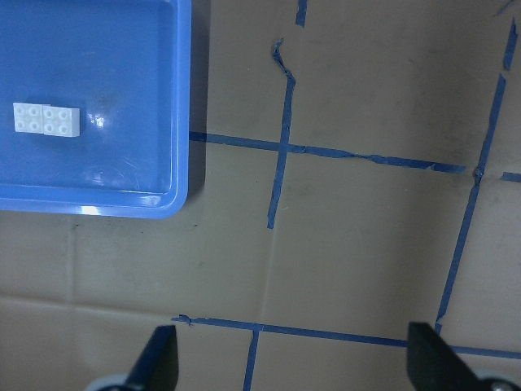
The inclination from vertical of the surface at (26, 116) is 89 degrees.
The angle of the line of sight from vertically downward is 13 degrees.
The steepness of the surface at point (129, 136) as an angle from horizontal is 0 degrees.
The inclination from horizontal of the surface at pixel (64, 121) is 1 degree.
